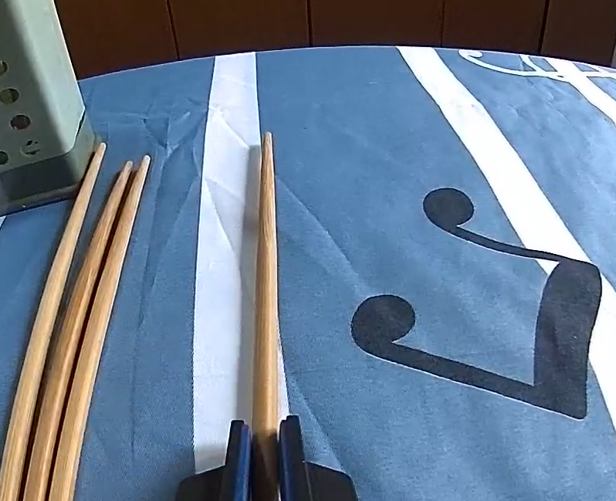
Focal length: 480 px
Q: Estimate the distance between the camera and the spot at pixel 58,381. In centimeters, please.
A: 13.3 centimeters
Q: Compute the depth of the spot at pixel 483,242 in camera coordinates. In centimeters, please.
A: 18.3 centimeters
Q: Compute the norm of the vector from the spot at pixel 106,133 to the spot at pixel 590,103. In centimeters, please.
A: 32.1 centimeters
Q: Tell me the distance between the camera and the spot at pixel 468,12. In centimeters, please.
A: 129.9 centimeters
